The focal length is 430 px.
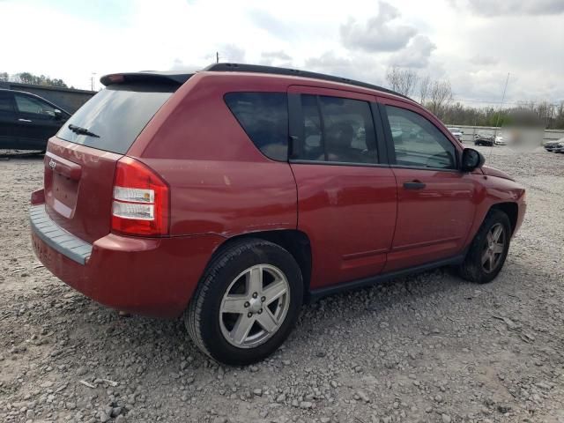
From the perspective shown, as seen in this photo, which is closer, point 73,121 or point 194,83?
point 194,83

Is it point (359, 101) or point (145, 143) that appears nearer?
point (145, 143)

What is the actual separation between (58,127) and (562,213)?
11.5 meters

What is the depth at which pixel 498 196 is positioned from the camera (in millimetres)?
4168

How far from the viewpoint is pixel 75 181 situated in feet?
8.12

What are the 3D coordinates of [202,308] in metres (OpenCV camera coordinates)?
(-0.44, 0.54, 2.38)

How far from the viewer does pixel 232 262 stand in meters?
2.40

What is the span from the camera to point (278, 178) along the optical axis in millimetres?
2549

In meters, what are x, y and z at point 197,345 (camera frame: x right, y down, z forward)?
(-0.49, 0.78, 2.50)

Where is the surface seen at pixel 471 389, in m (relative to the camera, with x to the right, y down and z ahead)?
(1.15, 1.09, 2.61)

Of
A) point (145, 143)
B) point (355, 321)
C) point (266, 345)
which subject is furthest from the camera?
point (355, 321)

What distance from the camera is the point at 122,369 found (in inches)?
100

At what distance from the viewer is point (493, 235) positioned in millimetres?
4344

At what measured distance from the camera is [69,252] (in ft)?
7.81

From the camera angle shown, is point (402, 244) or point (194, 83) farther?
point (402, 244)

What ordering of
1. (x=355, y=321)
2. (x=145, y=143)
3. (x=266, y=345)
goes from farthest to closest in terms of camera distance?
(x=355, y=321)
(x=266, y=345)
(x=145, y=143)

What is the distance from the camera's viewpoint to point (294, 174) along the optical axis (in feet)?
8.63

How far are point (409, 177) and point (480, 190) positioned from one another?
106 cm

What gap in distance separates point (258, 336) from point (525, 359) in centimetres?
189

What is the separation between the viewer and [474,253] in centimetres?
418

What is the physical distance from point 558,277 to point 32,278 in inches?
204

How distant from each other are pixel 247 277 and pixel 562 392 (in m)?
2.09

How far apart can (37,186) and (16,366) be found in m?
5.78
